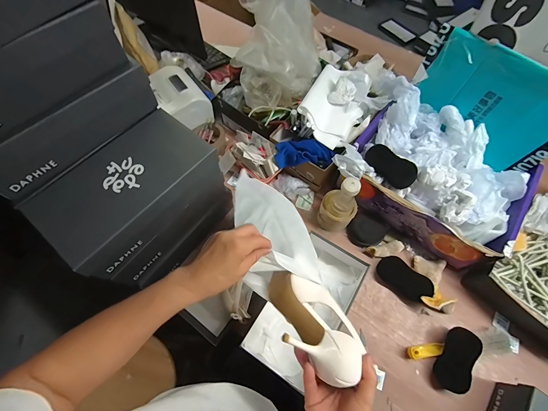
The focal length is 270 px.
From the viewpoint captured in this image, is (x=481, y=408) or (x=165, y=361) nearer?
(x=481, y=408)

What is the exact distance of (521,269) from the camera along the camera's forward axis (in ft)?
2.089

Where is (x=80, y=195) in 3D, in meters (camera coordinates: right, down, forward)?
(-0.324, -0.017, 0.450)

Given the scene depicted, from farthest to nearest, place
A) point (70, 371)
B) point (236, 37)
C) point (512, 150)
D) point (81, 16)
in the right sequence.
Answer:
point (236, 37) > point (512, 150) > point (81, 16) > point (70, 371)

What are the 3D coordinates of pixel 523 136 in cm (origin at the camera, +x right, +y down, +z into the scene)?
(57.4, -15.8, 61.5)

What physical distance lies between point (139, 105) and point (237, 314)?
1.515 ft

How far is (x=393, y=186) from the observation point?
25.77 inches

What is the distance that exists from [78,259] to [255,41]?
0.660 m

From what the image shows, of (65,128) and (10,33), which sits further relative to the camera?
(65,128)

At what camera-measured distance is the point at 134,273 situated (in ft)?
1.778

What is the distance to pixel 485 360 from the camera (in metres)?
0.601

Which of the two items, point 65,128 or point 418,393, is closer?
point 65,128

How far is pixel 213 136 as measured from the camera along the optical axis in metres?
0.862

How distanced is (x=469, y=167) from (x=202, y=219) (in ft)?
2.185

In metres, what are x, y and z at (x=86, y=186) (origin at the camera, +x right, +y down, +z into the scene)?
(-0.318, -0.032, 0.456)

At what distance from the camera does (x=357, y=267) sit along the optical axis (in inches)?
26.38

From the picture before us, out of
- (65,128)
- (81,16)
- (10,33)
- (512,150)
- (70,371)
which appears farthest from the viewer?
(512,150)

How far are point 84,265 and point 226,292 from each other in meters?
0.282

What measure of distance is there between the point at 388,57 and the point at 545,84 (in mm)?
667

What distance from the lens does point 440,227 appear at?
24.32 inches

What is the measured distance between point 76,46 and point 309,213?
59.2 centimetres

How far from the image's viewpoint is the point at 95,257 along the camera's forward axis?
416 millimetres

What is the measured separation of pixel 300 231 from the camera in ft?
1.598
